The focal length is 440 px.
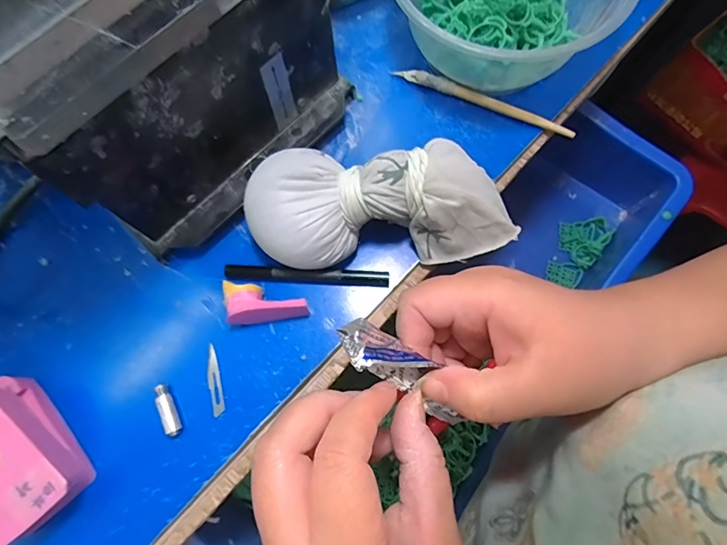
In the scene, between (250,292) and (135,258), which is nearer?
(250,292)

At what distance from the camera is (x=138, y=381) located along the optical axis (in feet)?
0.805

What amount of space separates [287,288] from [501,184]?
0.478ft

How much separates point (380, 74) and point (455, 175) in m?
0.112

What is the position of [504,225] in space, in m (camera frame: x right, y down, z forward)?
(0.077, -0.026, 0.242)

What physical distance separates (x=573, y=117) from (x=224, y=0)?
305mm

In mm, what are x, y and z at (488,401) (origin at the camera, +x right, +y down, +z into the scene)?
(48, 49, 169)

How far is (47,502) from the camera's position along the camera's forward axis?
203mm

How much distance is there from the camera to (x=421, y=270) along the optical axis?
260mm

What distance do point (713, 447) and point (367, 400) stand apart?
12.4 centimetres

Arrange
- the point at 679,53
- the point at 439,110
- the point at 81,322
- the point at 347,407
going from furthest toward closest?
the point at 679,53 → the point at 439,110 → the point at 81,322 → the point at 347,407

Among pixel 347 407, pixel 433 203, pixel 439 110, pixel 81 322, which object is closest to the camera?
pixel 347 407

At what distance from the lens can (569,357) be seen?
0.173m

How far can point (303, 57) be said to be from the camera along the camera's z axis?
0.235 meters

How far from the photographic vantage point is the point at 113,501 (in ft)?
0.745

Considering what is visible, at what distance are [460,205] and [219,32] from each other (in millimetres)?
134

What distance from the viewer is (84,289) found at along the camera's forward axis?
261 mm

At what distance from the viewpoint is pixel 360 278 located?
0.251 meters

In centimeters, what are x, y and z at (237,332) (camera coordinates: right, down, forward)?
(-7.1, 3.4, 24.9)

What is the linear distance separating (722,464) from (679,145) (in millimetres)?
587

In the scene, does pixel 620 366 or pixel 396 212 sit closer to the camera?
pixel 620 366

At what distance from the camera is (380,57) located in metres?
0.296

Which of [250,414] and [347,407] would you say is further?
[250,414]
